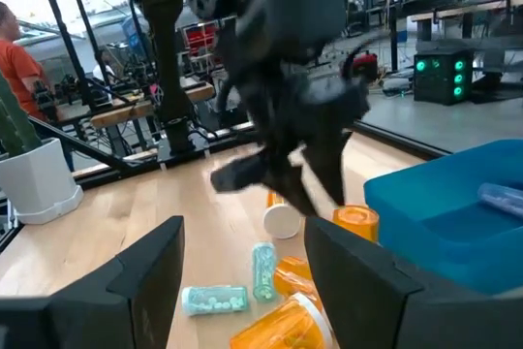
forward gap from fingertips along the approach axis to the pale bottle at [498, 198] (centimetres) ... 21.5
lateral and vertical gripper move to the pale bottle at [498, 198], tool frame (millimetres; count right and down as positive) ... 294, 89
